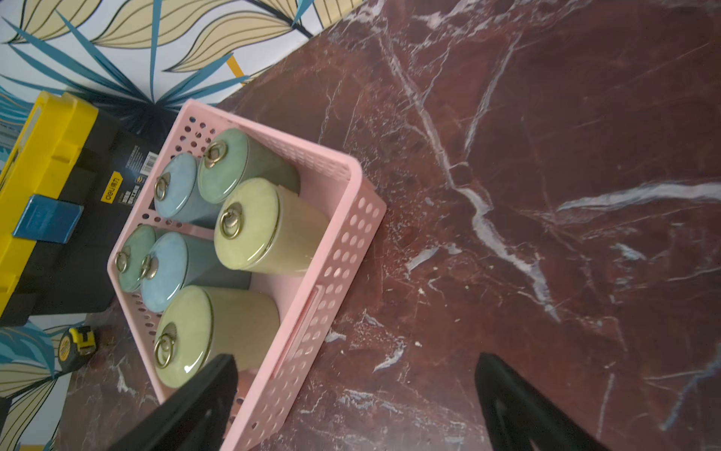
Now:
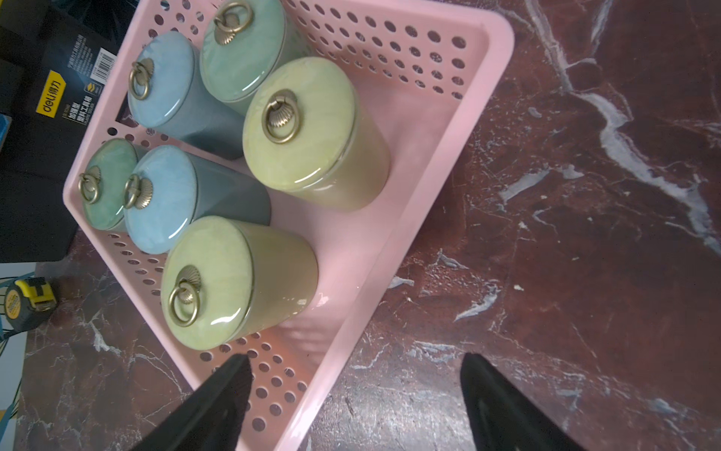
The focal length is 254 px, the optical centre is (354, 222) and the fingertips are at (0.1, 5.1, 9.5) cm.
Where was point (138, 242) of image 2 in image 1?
[147, 303]
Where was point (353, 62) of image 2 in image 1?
[306, 164]
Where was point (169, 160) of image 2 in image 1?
[172, 243]
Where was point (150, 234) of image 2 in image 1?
[155, 297]
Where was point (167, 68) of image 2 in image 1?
[177, 180]
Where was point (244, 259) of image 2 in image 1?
[207, 318]
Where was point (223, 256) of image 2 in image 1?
[193, 316]
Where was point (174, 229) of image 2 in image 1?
[170, 293]
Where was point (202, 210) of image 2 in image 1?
[190, 279]
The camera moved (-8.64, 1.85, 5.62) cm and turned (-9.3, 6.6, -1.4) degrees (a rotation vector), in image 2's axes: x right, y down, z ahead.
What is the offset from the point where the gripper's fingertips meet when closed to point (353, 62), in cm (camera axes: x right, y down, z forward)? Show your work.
Same point in image 1: (306, 164)
Lens distortion: small
Without the rotation = (306, 164) rotated by (9.3, -6.6, 1.4) degrees = (273, 114)
Shift in x = 273 - 353 = -80 px
Pixels from centre = 273 - 354 = -81 px
Depth = (focal length * move right - pixels from centre * move ahead) / shift = (254 * (-8.64) - (-81) * 5.62) / (-80) = (-2194.56 - (-455.22)) / (-80) = -1739.34 / (-80) = 21.7 cm
Right of the camera ~ -0.1 cm
Down from the camera ~ -12.7 cm
From the fingertips = (right, down, depth) - fingertips = (-0.1, -12.7, 21.7) - (0.1, 5.1, 9.5) = (-0.2, -17.8, 12.2) cm
Would closing now pinch that exact spot? no
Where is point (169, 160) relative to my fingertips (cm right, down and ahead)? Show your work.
Same point in image 1: (172, 243)
Lens distortion: small
Without the rotation = (172, 243) rotated by (9.3, -6.6, 1.4) degrees = (123, 196)
Shift in x = 123 - 169 = -46 px
Pixels from centre = 123 - 354 = -231 px
Depth = (focal length * move right - pixels from centre * move ahead) / shift = (254 * (-8.64) - (-231) * 5.62) / (-46) = (-2194.56 - (-1298.22)) / (-46) = -896.34 / (-46) = 19.5 cm
Right of the camera ~ -14.1 cm
Down from the camera ~ -4.4 cm
From the fingertips = (right, down, depth) - fingertips = (-14.1, -4.4, 19.5) - (0.1, 5.1, 9.5) = (-14.2, -9.5, 10.0) cm
Would closing now pinch that exact spot? no
